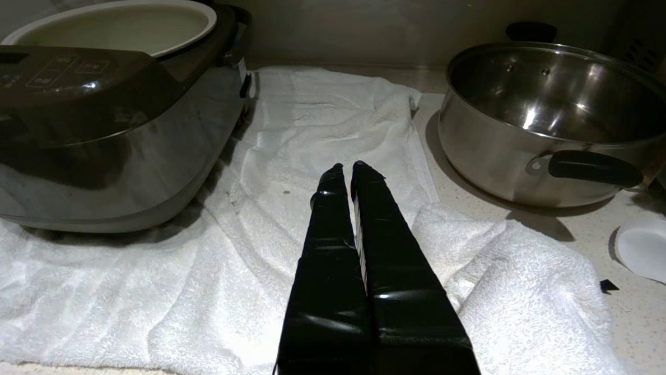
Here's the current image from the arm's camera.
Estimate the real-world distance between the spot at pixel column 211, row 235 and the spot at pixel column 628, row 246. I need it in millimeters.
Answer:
~471 millimeters
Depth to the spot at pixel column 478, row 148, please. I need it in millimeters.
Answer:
Roughly 430 millimeters from the viewpoint.
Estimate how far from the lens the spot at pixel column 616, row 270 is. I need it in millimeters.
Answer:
Around 394 millimeters.
